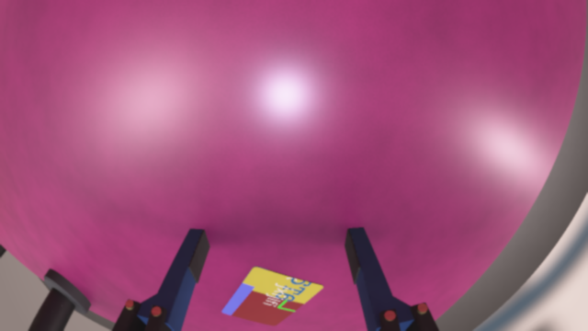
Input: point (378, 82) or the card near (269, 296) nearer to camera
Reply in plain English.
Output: In the depth comparison of point (378, 82) and the card near (269, 296), the closer one is point (378, 82).
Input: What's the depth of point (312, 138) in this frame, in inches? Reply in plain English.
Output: The camera is separated from point (312, 138) by 3.9 in.
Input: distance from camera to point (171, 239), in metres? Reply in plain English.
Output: From the lens, point (171, 239) is about 0.128 m away.
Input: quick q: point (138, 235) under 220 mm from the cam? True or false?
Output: True.
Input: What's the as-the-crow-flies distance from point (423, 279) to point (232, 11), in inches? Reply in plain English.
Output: The estimated distance from point (232, 11) to point (423, 279) is 8.6 in.
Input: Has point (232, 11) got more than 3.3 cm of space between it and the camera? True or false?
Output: True.
